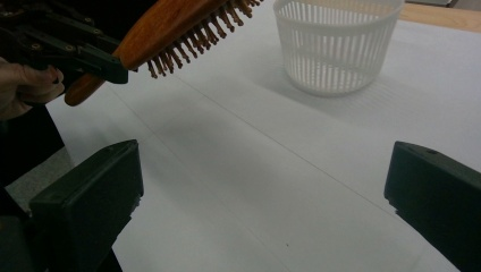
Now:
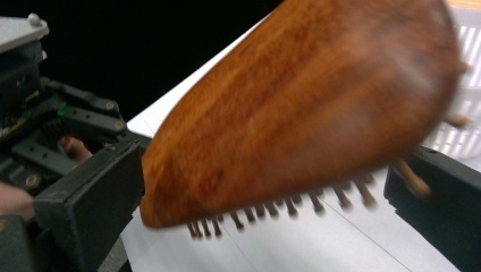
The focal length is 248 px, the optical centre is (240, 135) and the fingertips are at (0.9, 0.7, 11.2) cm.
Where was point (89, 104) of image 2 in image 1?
[71, 15]
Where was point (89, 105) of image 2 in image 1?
[71, 16]
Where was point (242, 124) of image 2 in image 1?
out of view
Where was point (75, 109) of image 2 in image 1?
[60, 16]
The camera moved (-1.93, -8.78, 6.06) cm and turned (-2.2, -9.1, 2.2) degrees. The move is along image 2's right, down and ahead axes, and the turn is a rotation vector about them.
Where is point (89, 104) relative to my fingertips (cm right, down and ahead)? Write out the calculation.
Same point in image 1: (71, 15)
Lens distortion: small
With the camera's turn undone = (71, 15) rotated by (2.2, 9.1, -2.2) degrees = (117, 20)
Disparity in y = 20 − 104 = -84 px
Pixels from centre = 20 − 135 = -115 px
Depth = (focal length × move down − pixels from centre × move ahead) ÷ disparity = (248 × (-8.78) − (-115) × 6.06) ÷ (-84) = (-2177.44 − (-696.9)) ÷ (-84) = -1480.54 ÷ (-84) = 17.6 cm
Right of the camera = (x − centre x) × depth ÷ focal length = (89 − 240) × 17.6 ÷ 248 = -10.7 cm
Down from the camera = (y − centre y) × depth ÷ focal length = (104 − 135) × 17.6 ÷ 248 = -2.2 cm
Offset = (right, down, depth) − fingertips = (-10.7, -2.2, 17.6) − (0.9, 0.7, 11.2) = (-11.6, -2.9, 6.4) cm
Between the fingers? no
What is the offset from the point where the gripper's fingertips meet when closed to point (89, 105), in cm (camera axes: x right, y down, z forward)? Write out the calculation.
Same point in image 1: (71, 16)
Lens distortion: small
With the camera's turn undone = (71, 16) rotated by (2.2, 9.1, -2.2) degrees = (117, 21)
Disparity in y = 21 − 105 = -84 px
Pixels from centre = 21 − 135 = -114 px
Depth = (focal length × move down − pixels from centre × move ahead) ÷ disparity = (248 × (-8.78) − (-114) × 6.06) ÷ (-84) = (-2177.44 − (-690.84)) ÷ (-84) = -1486.6 ÷ (-84) = 17.7 cm
Right of the camera = (x − centre x) × depth ÷ focal length = (89 − 240) × 17.7 ÷ 248 = -10.8 cm
Down from the camera = (y − centre y) × depth ÷ focal length = (105 − 135) × 17.7 ÷ 248 = -2.1 cm
Offset = (right, down, depth) − fingertips = (-10.8, -2.1, 17.7) − (0.9, 0.7, 11.2) = (-11.7, -2.8, 6.5) cm
Between the fingers? no
